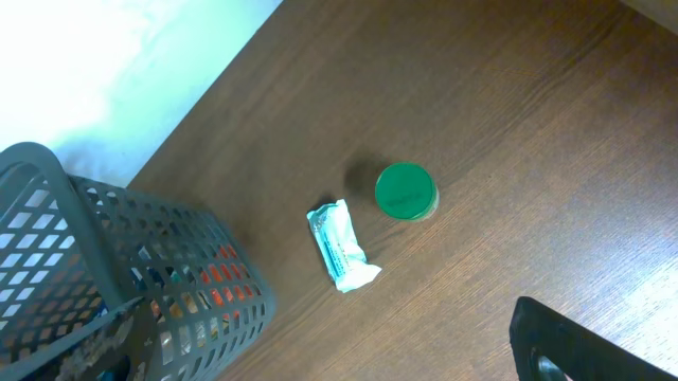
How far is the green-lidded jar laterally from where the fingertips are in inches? right 3.1
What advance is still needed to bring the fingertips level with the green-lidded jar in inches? 11.1
